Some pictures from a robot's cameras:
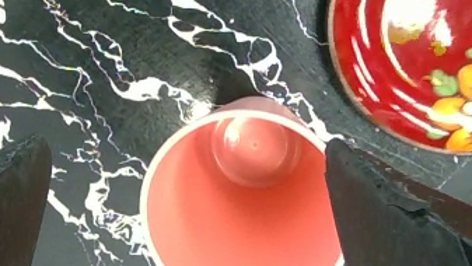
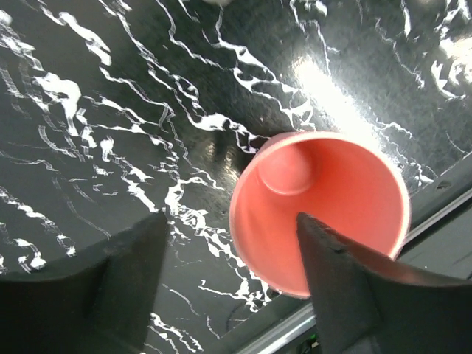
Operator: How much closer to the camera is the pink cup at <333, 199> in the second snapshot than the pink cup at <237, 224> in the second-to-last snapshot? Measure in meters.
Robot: 0.077
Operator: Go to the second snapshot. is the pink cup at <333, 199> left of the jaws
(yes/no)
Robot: No.
